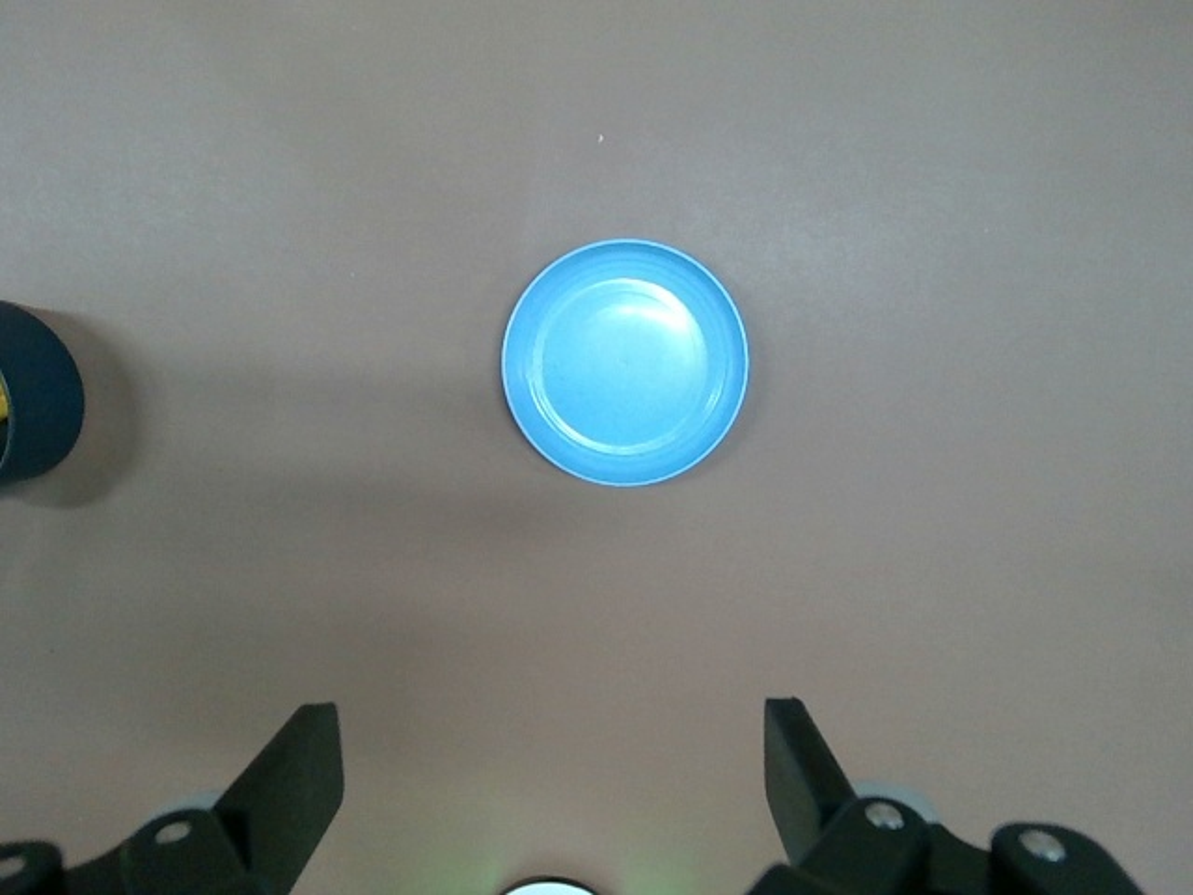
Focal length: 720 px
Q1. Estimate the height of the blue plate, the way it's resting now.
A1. Roughly 1.6 cm

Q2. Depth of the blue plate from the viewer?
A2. Roughly 59.6 cm

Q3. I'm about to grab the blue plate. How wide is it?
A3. Roughly 19.6 cm

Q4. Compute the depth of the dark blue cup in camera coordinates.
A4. Roughly 57.3 cm

